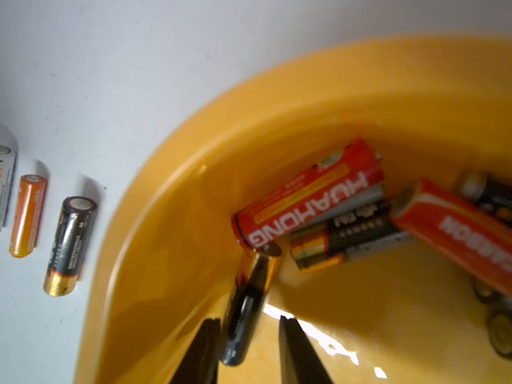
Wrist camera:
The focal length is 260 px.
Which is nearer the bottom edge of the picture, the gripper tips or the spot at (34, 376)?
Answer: The spot at (34, 376)
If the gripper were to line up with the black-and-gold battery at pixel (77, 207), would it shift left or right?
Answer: left
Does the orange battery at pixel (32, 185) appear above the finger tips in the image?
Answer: Yes
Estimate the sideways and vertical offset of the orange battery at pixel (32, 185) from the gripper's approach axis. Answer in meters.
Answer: 0.107 left, then 0.032 up
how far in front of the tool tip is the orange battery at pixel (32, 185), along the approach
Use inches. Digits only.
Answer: 2.0
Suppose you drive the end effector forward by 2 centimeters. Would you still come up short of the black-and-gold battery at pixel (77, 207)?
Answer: Yes
